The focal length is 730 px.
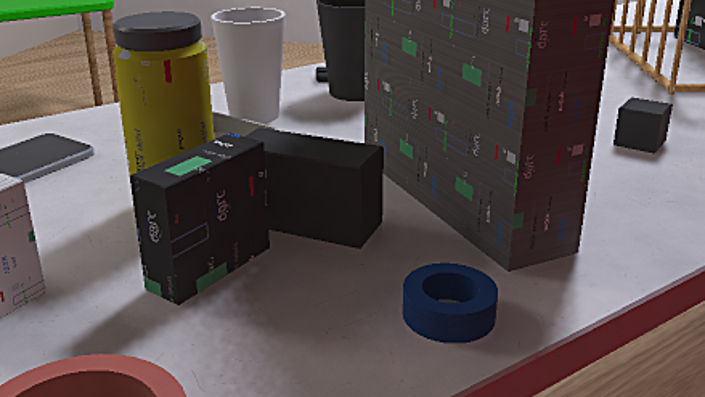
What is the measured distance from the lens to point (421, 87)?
0.522m

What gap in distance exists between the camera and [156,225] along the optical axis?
0.417 meters

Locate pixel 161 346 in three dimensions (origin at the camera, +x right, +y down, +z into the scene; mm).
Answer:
(-105, 80, 400)

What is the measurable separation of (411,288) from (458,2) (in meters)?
0.182

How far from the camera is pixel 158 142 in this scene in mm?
493

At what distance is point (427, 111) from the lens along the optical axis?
0.521m

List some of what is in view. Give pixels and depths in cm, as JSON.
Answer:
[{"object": "cup", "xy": [251, 60], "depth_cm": 67.9}, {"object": "jar", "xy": [161, 85], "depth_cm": 47.6}, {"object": "block", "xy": [643, 124], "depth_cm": 64.1}]

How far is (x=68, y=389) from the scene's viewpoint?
345 millimetres

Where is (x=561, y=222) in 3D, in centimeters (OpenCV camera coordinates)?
(13.2, 1.5, 47.2)

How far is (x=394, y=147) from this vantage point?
57.9 centimetres

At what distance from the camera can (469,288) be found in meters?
0.431

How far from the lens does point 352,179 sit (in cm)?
47.4
